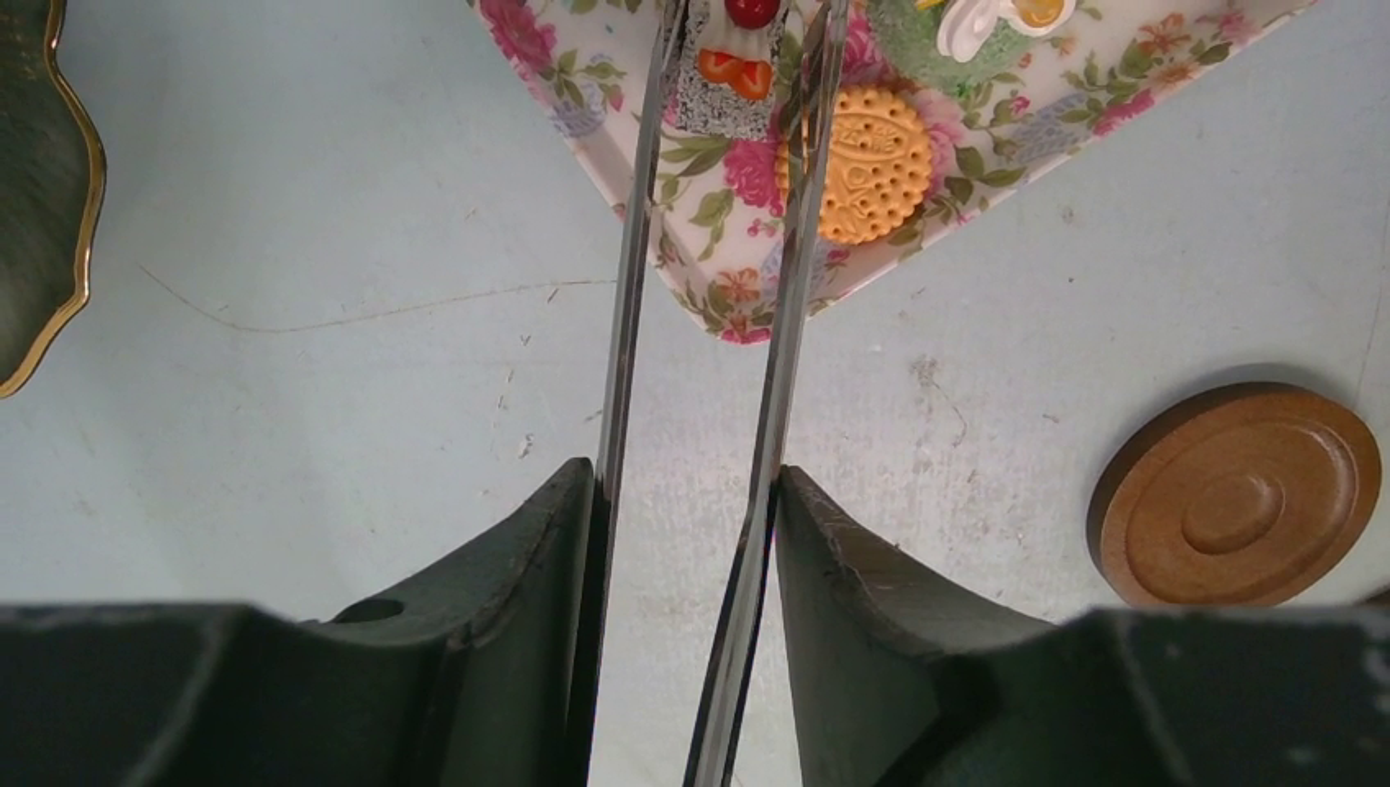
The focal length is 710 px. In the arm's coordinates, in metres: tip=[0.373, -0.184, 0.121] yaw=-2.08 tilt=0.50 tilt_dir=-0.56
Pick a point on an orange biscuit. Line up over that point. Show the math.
Orange biscuit: pixel (881, 143)
Going straight down, the gripper lands at: (682, 329)
Offset right in the picture ≈ 0.062 m
Offset up in the picture ≈ 0.064 m
Picture right, in the arm's axes = (cos(yaw), sin(yaw)) = (cos(-2.08), sin(-2.08)) = (-0.487, -0.873)
Picture up, in the arm's axes = (-sin(yaw), cos(yaw)) = (0.873, -0.487)
Move = offset right * picture right + offset up * picture up = 0.062 * (-0.487, -0.873) + 0.064 * (0.873, -0.487) = (0.026, -0.085) m
New position = tip + move = (0.373, -0.184) + (0.026, -0.085) = (0.399, -0.269) m
Distance to move = sqrt(0.026^2 + (-0.085)^2) = 0.089 m
Lined up before moving (within 0.02 m)? 0.089 >= 0.02, so no
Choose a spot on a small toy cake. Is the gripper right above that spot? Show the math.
Small toy cake: pixel (953, 41)
Going straight down, the gripper lands at: (682, 329)
Offset right in the picture ≈ 0.072 m
Offset up in the picture ≈ 0.091 m
Picture right, in the arm's axes = (cos(yaw), sin(yaw)) = (cos(-2.08), sin(-2.08)) = (-0.487, -0.873)
Picture up, in the arm's axes = (-sin(yaw), cos(yaw)) = (0.873, -0.487)
Move = offset right * picture right + offset up * picture up = 0.072 * (-0.487, -0.873) + 0.091 * (0.873, -0.487) = (0.044, -0.107) m
New position = tip + move = (0.373, -0.184) + (0.044, -0.107) = (0.417, -0.291) m
Distance to move = sqrt(0.044^2 + (-0.107)^2) = 0.116 m
Lined up (within 0.02 m)? 0.116 >= 0.02, so no
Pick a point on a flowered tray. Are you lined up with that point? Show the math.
Flowered tray: pixel (1131, 48)
Going straight down, the gripper lands at: (682, 329)
Offset right in the picture ≈ 0.140 m
Offset up in the picture ≈ 0.092 m
Picture right, in the arm's axes = (cos(yaw), sin(yaw)) = (cos(-2.08), sin(-2.08)) = (-0.487, -0.873)
Picture up, in the arm's axes = (-sin(yaw), cos(yaw)) = (0.873, -0.487)
Move = offset right * picture right + offset up * picture up = 0.140 * (-0.487, -0.873) + 0.092 * (0.873, -0.487) = (0.012, -0.167) m
New position = tip + move = (0.373, -0.184) + (0.012, -0.167) = (0.385, -0.351) m
Distance to move = sqrt(0.012^2 + (-0.167)^2) = 0.167 m
Lined up (within 0.02 m)? 0.167 >= 0.02, so no
